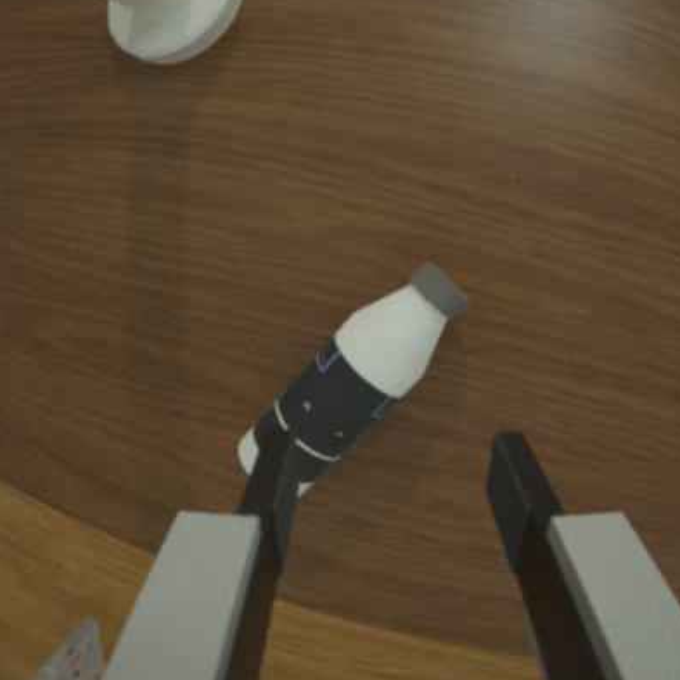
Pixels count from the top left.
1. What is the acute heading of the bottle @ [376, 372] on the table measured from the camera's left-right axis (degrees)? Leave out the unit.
49
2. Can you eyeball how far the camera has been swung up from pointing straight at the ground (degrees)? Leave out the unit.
18
